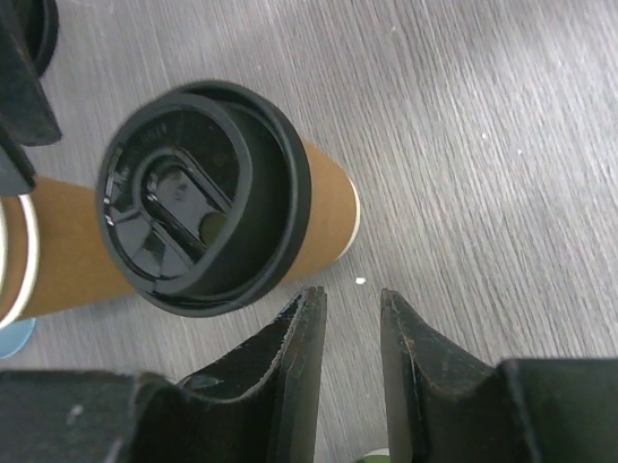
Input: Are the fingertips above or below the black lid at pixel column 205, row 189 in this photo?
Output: Below
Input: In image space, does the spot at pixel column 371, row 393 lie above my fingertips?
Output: No
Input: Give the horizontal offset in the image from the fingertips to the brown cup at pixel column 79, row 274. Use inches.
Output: Left by 5.6in
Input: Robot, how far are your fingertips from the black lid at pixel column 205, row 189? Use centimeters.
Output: Approximately 6.0cm
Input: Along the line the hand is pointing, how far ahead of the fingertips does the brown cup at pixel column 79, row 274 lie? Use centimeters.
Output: Approximately 5.4cm
